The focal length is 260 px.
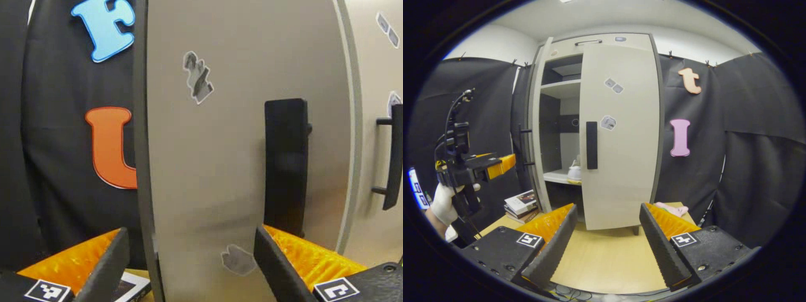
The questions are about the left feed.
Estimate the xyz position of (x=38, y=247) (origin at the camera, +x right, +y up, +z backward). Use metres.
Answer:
(-0.612, -0.441, -0.751)

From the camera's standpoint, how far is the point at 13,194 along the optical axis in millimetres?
674

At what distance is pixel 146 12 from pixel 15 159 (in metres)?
0.733

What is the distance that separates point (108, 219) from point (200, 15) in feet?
2.772

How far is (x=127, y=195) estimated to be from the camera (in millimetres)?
847

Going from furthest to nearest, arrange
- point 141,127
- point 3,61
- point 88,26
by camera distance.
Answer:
point 88,26, point 3,61, point 141,127

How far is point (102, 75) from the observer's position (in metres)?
0.787

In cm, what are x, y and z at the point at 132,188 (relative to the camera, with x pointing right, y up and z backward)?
(-23.7, -15.1, -84.4)

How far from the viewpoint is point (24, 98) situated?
0.748 m

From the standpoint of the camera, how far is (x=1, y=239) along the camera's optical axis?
1.949ft

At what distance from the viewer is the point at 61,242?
863mm

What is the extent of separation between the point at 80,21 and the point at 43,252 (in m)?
1.013

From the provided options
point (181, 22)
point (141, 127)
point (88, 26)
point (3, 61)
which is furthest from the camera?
point (88, 26)

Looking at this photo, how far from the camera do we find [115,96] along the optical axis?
80.4cm

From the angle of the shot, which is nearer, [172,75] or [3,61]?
[172,75]

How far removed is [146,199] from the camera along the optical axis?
12.88 inches

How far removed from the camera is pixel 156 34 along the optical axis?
0.905 ft

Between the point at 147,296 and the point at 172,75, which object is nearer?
the point at 172,75

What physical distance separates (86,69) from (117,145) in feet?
1.077

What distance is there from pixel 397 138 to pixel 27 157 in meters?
1.025

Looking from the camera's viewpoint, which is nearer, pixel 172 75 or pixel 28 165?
pixel 172 75

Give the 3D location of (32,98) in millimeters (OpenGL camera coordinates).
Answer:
(-620, 199, -755)

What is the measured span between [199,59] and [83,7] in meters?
0.818
